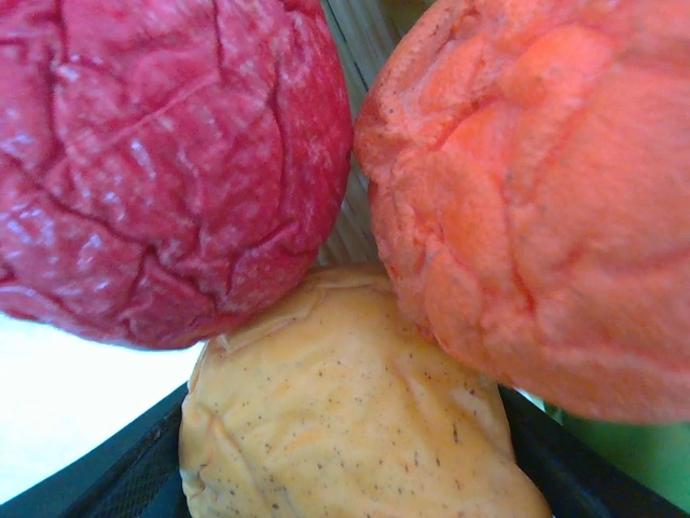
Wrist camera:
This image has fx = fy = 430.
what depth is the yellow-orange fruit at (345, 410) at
2.5 in.
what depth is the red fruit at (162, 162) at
1.7 in.
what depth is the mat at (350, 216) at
4.2 in.
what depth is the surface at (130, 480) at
2.5 in.
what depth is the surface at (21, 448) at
5.1 in.
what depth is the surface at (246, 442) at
2.5 in.
